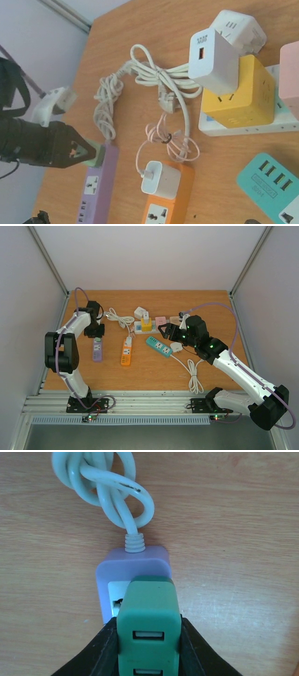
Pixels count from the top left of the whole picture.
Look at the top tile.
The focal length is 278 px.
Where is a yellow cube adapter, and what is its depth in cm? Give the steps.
Pixel: (232, 100)
Endpoints: (219, 122), (271, 76)
Apparent size = √((271 − 219)² + (122 − 76)²) = 69 px
Physical size ≈ 7.5 cm
Distance from the camera = focal length × physical size ÷ apparent size = 278 × 7.5 ÷ 69 = 30.2 cm
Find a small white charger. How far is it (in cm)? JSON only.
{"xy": [157, 179], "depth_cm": 34.4}
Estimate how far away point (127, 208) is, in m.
0.464
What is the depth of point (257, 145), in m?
0.346
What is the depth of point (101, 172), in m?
0.499
